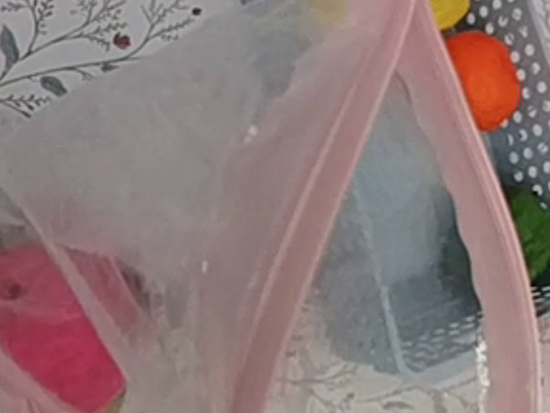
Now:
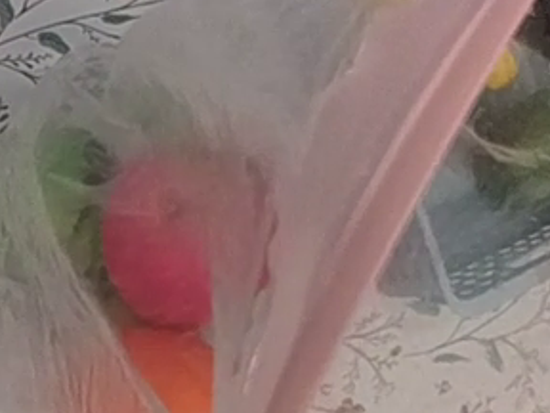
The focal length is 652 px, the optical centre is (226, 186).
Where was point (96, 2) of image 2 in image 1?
[97, 52]
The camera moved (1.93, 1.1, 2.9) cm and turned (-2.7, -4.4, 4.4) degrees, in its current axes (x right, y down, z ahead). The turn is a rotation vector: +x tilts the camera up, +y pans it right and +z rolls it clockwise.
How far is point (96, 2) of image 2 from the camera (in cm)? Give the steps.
Match in image 1: (97, 52)
Lens distortion: too large to triangulate
Depth ~ 37.5 cm
